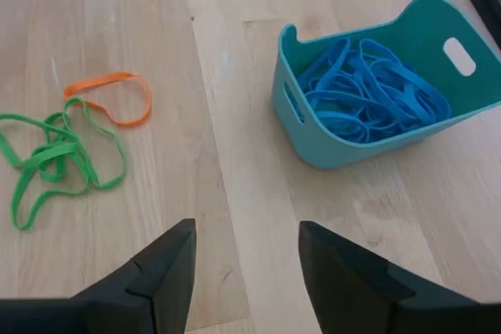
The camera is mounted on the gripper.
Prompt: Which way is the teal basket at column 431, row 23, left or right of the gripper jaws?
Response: Right, judging by the image.

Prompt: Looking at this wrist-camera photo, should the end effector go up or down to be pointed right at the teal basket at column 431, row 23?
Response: The gripper should go up.

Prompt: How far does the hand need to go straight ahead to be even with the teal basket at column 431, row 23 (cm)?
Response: That'd be 18.4 cm.

